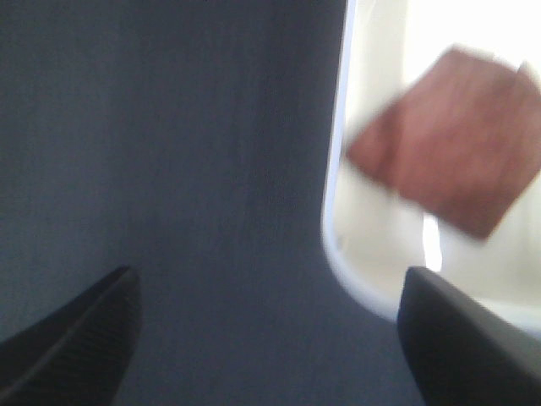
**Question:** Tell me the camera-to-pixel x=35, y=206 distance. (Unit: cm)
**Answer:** approximately 44.5 cm

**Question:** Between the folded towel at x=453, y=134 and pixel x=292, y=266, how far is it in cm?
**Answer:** approximately 19.9 cm

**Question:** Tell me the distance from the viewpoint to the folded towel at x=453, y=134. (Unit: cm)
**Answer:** approximately 40.7 cm

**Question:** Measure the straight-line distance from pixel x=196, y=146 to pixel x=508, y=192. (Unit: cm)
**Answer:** approximately 30.5 cm

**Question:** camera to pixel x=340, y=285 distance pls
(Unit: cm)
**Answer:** approximately 40.6 cm

